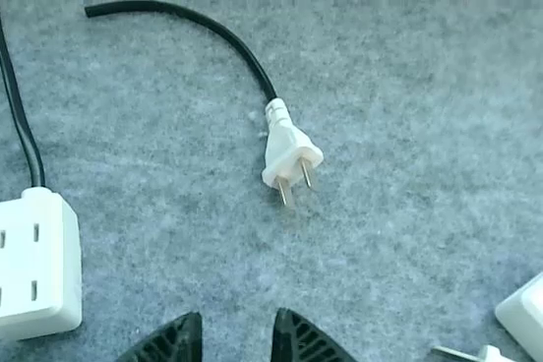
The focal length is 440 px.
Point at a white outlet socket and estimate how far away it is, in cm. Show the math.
Pixel: (27, 264)
Opposite edges: (27, 189), (27, 337)
Size in pixels = 337 − 189 = 148 px
Physical size ≈ 5.5 cm
Distance = focal length × physical size ÷ size in pixels = 440 × 5.5 ÷ 148 = 16.4 cm
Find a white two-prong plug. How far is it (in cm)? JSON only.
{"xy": [289, 156], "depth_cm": 17.1}
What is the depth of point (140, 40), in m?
0.218
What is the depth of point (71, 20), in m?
0.222
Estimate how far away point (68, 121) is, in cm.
19.8
